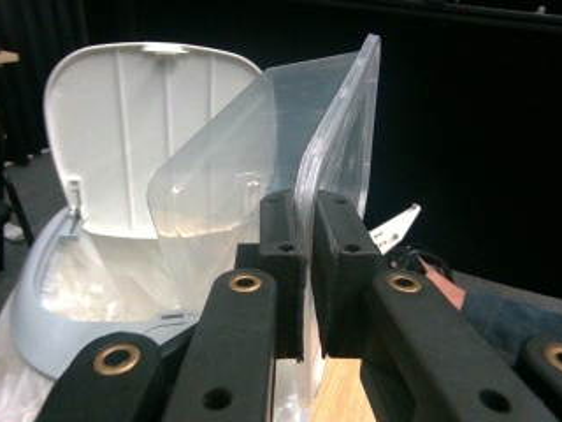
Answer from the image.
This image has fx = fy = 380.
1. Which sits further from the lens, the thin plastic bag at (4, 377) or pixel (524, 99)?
pixel (524, 99)
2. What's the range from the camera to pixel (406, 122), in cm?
126
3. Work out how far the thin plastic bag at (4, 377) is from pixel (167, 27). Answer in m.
1.45
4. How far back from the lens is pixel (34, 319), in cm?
20
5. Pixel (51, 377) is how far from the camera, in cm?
18
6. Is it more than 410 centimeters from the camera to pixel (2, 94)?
No
